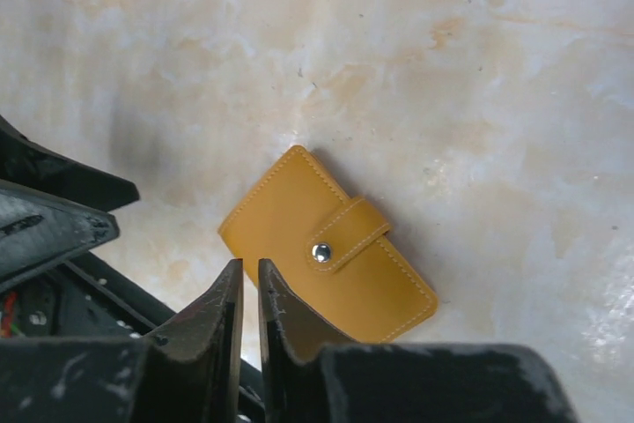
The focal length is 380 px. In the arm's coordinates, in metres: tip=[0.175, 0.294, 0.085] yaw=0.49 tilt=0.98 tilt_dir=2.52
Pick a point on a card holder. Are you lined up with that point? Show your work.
Card holder: at (295, 224)
Spot straight below the gripper: (308, 252)
Error right in the picture: about -0.009 m
Error up in the picture: about 0.014 m
Picture right, in the arm's axes = (cos(yaw), sin(yaw)) = (cos(0.49), sin(0.49)) = (0.882, 0.471)
Picture up, in the arm's axes = (-sin(yaw), cos(yaw)) = (-0.471, 0.882)
Move = error right * picture right + error up * picture up = -0.009 * (0.882, 0.471) + 0.014 * (-0.471, 0.882) = (-0.015, 0.008) m
Goal = tip + move = (0.175, 0.294) + (-0.015, 0.008) = (0.160, 0.302) m
Length of the move = sqrt((-0.015)^2 + 0.008^2) = 0.017 m
Lined up (within 0.02 m)? 0.017 < 0.02, so yes
